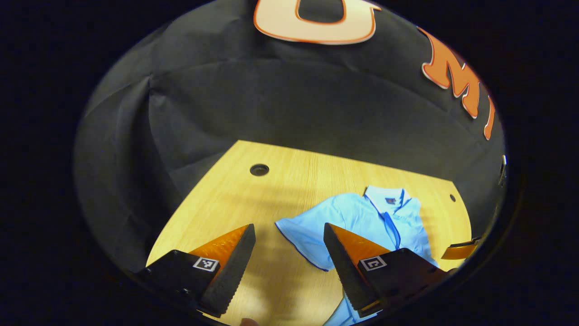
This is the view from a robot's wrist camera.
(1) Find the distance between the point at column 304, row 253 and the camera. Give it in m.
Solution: around 0.23m
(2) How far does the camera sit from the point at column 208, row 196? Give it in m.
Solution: around 0.32m
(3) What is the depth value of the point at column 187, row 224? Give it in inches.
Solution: around 10in
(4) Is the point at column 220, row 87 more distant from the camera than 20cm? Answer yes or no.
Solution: yes
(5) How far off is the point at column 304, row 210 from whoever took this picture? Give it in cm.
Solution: around 32cm
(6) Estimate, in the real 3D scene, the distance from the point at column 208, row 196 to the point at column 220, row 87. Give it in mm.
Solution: around 354mm
